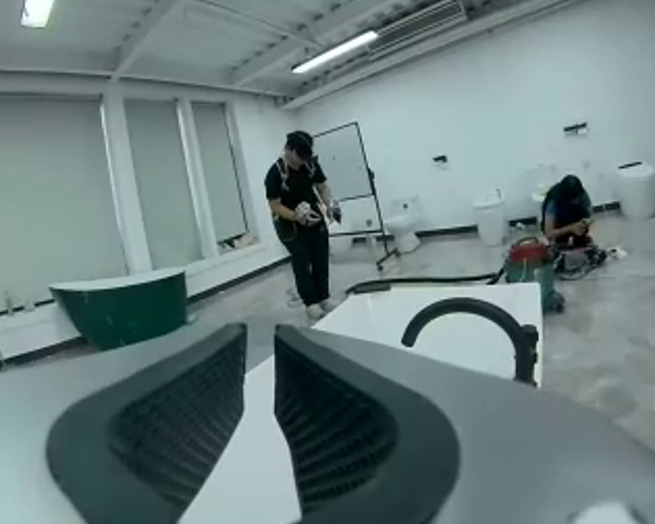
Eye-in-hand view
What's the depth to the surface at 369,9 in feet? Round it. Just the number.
9
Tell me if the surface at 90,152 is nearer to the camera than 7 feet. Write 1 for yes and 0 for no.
0
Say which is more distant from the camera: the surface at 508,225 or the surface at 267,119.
surface at 267,119
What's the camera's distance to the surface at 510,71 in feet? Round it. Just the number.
11
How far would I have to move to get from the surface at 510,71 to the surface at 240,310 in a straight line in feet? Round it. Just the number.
15
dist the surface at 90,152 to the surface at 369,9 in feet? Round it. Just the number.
11
